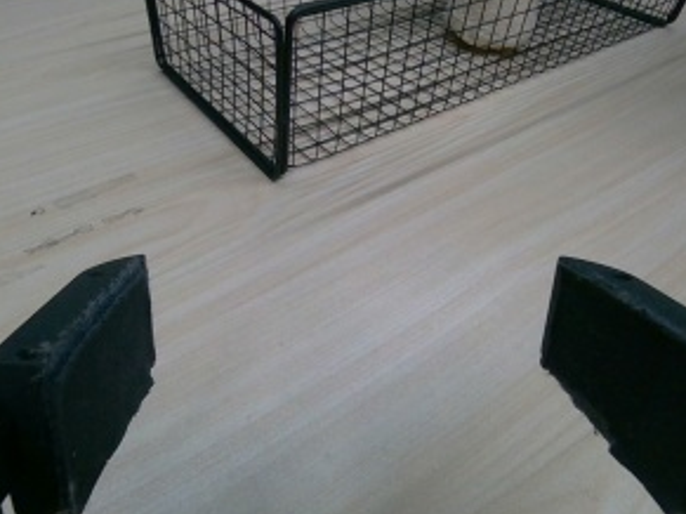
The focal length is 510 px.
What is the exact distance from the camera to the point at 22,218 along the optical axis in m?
0.23

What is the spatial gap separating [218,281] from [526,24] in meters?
0.29

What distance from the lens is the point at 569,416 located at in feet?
0.60

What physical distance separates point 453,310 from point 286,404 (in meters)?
0.08

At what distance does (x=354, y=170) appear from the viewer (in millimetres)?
267

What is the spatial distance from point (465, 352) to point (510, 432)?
0.106ft

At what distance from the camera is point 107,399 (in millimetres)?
76

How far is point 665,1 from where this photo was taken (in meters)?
0.45

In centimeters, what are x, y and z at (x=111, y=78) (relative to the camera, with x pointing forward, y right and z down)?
(31.8, -14.9, -11.5)

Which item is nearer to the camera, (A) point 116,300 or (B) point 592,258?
(A) point 116,300

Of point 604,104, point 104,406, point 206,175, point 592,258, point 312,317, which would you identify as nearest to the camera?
point 104,406

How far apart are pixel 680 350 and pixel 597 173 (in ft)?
0.76

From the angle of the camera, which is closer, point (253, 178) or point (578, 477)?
point (578, 477)

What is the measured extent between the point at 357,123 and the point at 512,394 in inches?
6.89

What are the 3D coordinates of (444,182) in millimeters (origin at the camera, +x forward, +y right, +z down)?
(266, 51, -38)

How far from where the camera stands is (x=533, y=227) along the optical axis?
24.7 centimetres

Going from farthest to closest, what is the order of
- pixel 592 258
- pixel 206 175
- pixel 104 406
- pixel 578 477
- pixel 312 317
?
pixel 206 175, pixel 592 258, pixel 312 317, pixel 578 477, pixel 104 406

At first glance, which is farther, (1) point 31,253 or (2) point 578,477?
(1) point 31,253

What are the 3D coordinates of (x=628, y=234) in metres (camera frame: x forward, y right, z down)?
(0.248, 0.132, -0.011)

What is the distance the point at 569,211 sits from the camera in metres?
0.26

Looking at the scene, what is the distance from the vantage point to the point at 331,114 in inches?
11.89

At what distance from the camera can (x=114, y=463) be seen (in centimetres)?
15.8

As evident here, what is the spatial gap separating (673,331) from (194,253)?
0.602 ft
